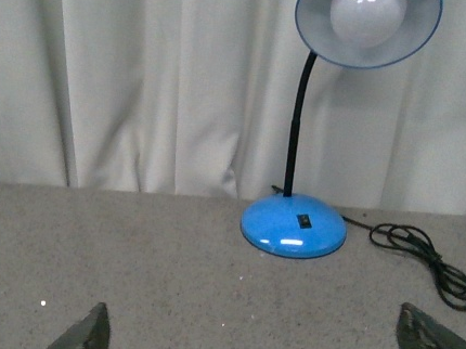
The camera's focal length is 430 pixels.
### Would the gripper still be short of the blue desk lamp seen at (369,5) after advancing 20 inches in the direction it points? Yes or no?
No.

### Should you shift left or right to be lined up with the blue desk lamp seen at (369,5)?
Right.

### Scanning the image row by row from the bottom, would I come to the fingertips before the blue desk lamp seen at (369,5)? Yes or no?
Yes.

